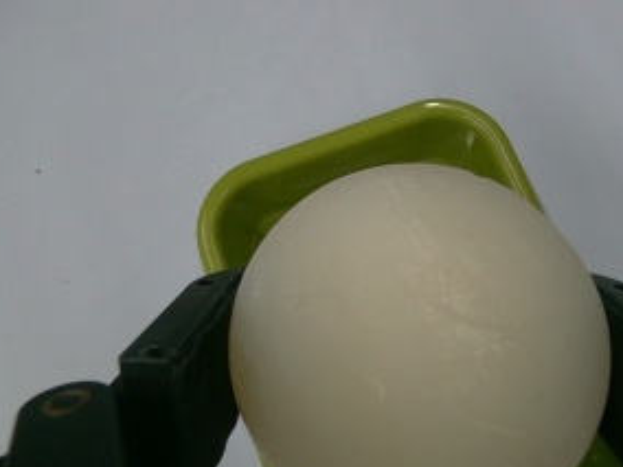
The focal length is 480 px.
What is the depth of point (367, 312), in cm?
7.1
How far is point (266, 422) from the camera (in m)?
0.076
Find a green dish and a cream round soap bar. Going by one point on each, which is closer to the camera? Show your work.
Green dish: at (439, 132), depth ≈ 14.1 cm
Cream round soap bar: at (420, 332), depth ≈ 7.0 cm
Depths: 7.0 < 14.1
Closer: cream round soap bar
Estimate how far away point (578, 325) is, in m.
0.075
